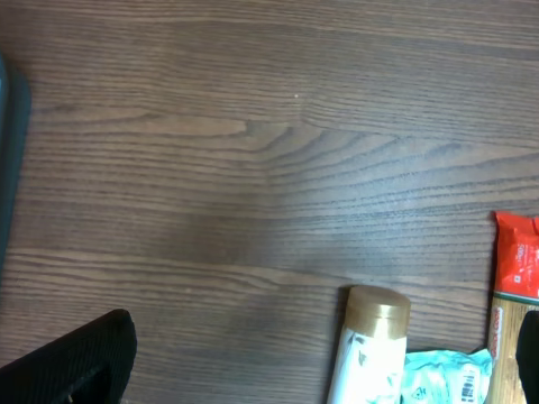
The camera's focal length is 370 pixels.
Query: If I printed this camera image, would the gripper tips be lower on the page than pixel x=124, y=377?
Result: No.
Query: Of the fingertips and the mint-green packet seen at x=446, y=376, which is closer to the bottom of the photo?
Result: The mint-green packet seen at x=446, y=376.
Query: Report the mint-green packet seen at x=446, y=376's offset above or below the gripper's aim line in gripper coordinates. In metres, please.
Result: 0.172 down
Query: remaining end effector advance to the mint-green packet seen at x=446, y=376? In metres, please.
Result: 0.123
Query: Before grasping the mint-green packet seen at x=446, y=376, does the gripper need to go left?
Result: No.
